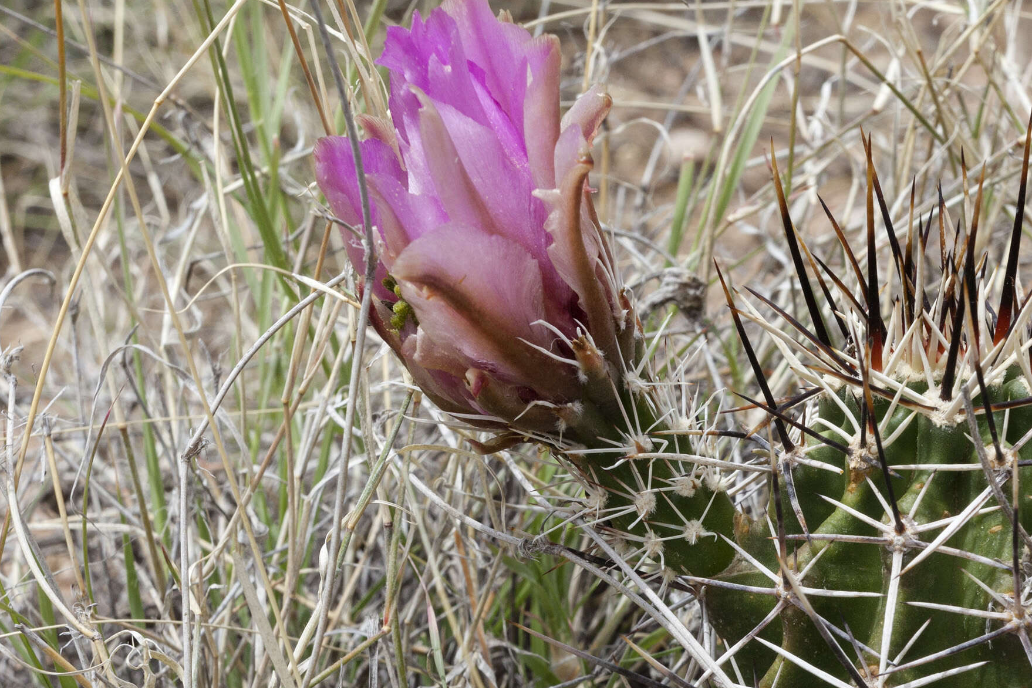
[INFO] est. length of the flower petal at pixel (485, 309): 0.030 m
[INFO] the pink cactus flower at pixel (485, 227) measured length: 0.060 m
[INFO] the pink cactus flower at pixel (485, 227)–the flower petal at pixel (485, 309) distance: 0.011 m
